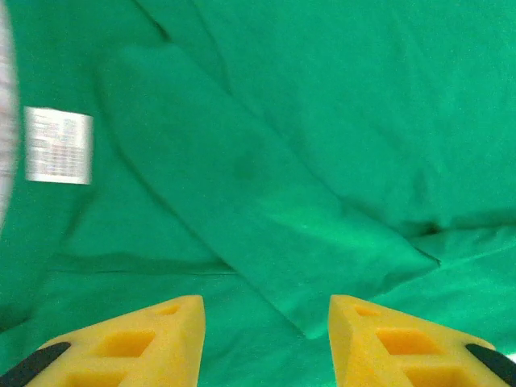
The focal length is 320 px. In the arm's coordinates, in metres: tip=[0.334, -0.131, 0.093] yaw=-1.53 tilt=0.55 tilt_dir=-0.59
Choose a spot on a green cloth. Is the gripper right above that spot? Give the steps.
Green cloth: at (296, 153)
Where the gripper would land: (217, 261)
Offset right in the picture: about 0.043 m
Offset up in the picture: about 0.057 m
Picture right, in the arm's axes = (cos(yaw), sin(yaw)) = (cos(-1.53), sin(-1.53)) = (0.041, -0.999)
Picture up, in the arm's axes = (-sin(yaw), cos(yaw)) = (0.999, 0.041)
Move = offset right * picture right + offset up * picture up = 0.043 * (0.041, -0.999) + 0.057 * (0.999, 0.041) = (0.059, -0.041) m
New position = tip + move = (0.334, -0.131) + (0.059, -0.041) = (0.393, -0.172) m
Length of the move = sqrt(0.059^2 + (-0.041)^2) = 0.072 m
Lined up (within 0.02 m)? 0.072 >= 0.02, so no
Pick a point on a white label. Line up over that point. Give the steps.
White label: at (58, 135)
Where the gripper would land: (217, 261)
Offset right in the picture: about -0.071 m
Offset up in the picture: about 0.061 m
Picture right, in the arm's axes = (cos(yaw), sin(yaw)) = (cos(-1.53), sin(-1.53)) = (0.041, -0.999)
Picture up, in the arm's axes = (-sin(yaw), cos(yaw)) = (0.999, 0.041)
Move = offset right * picture right + offset up * picture up = -0.071 * (0.041, -0.999) + 0.061 * (0.999, 0.041) = (0.058, 0.073) m
New position = tip + move = (0.334, -0.131) + (0.058, 0.073) = (0.392, -0.058) m
Length of the move = sqrt(0.058^2 + 0.073^2) = 0.093 m
Lined up before the move (within 0.02 m)? 0.093 >= 0.02, so no
